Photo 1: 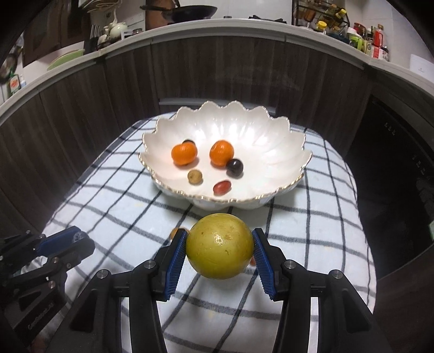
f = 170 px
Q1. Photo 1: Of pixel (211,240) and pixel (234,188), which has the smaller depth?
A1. pixel (211,240)

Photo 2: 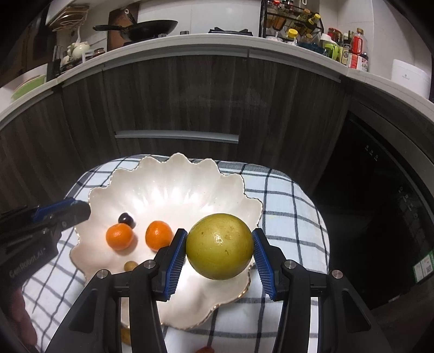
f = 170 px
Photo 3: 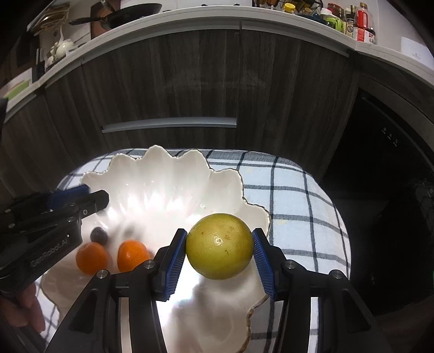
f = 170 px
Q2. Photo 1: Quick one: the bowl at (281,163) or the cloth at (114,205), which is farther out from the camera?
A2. bowl

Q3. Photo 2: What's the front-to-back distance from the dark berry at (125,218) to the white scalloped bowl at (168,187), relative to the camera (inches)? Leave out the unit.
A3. 2.6

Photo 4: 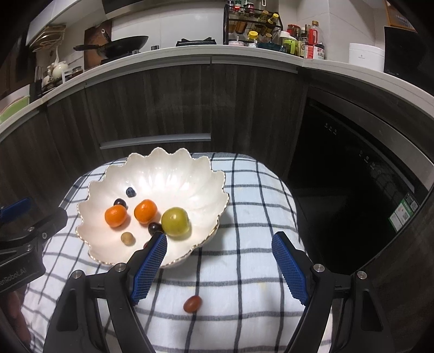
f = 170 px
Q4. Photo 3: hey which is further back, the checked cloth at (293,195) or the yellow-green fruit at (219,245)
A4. checked cloth

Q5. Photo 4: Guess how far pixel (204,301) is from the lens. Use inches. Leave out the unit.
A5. 7.6

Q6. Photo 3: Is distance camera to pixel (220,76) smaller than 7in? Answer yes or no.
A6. No

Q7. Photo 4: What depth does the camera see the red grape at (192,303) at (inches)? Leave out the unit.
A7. 7.0

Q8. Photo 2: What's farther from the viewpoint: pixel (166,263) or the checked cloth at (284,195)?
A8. checked cloth at (284,195)

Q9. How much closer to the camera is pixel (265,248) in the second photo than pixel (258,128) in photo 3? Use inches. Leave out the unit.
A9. 18.4

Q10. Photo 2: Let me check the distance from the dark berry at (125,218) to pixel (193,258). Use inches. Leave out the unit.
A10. 7.9

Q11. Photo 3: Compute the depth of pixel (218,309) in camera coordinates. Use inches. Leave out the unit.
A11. 5.5

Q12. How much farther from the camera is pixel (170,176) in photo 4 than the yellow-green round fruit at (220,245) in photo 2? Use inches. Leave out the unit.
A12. 10.9

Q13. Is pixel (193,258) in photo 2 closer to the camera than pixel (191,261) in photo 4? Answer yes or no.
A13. Yes

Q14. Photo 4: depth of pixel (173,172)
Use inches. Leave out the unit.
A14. 14.5

